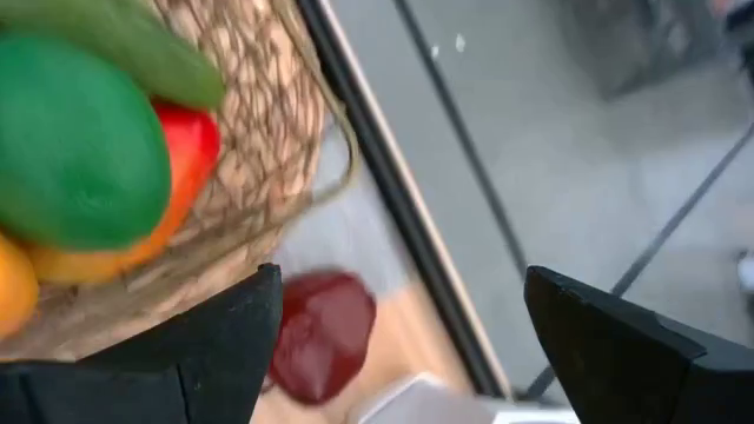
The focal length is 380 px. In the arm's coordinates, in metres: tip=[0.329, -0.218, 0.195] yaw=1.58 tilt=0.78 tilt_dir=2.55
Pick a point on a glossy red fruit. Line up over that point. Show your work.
Glossy red fruit: pixel (328, 300)
Going straight down, the gripper lands at: (260, 299)
Offset right in the picture ≈ 0.034 m
Offset up in the picture ≈ -0.001 m
Picture right, in the arm's axes = (cos(yaw), sin(yaw)) = (cos(1.58), sin(1.58)) = (-0.009, 1.000)
Picture up, in the arm's axes = (-sin(yaw), cos(yaw)) = (-1.000, -0.009)
Move = offset right × picture right + offset up × picture up = 0.034 × (-0.009, 1.000) + (-0.001) × (-1.000, -0.009) = (0.001, 0.034) m
New position = tip + move = (0.329, -0.218) + (0.001, 0.034) = (0.330, -0.184) m
Distance to move = √(0.001² + 0.034²) = 0.034 m
Lined up before moving (within 0.02 m)? 0.034 ≥ 0.02, so no
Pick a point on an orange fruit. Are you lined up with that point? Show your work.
Orange fruit: pixel (19, 286)
Going straight down, the gripper lands at: (260, 299)
Offset right in the picture ≈ -0.104 m
Offset up in the picture ≈ -0.001 m
Picture right, in the arm's axes = (cos(yaw), sin(yaw)) = (cos(1.58), sin(1.58)) = (-0.009, 1.000)
Picture up, in the arm's axes = (-sin(yaw), cos(yaw)) = (-1.000, -0.009)
Move = offset right × picture right + offset up × picture up = -0.104 × (-0.009, 1.000) + (-0.001) × (-1.000, -0.009) = (0.002, -0.104) m
New position = tip + move = (0.329, -0.218) + (0.002, -0.104) = (0.331, -0.322) m
Distance to move = √(0.002² + (-0.104)²) = 0.104 m
Lined up (within 0.02 m)? 0.104 ≥ 0.02, so no
